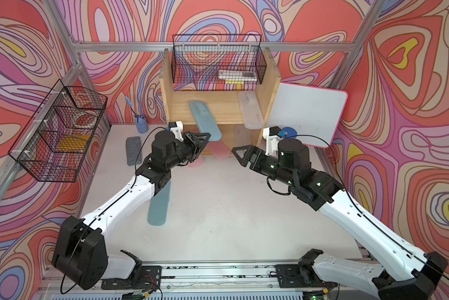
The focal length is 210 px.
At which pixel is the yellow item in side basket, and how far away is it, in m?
(77, 142), 0.726 m
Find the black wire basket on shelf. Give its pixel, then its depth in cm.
(218, 58), 98.2 cm
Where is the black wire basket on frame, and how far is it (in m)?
(52, 147), 0.750 m
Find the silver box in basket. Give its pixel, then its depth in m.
(230, 76), 0.833 m
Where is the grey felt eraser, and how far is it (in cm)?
(133, 143), 110.5 cm
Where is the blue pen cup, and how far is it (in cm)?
(142, 121), 112.7 cm
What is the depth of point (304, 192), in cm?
49.9
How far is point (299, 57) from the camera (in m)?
0.985
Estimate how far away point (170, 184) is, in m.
0.989
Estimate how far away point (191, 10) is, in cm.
83.7
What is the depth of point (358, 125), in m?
0.907
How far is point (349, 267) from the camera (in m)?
0.546
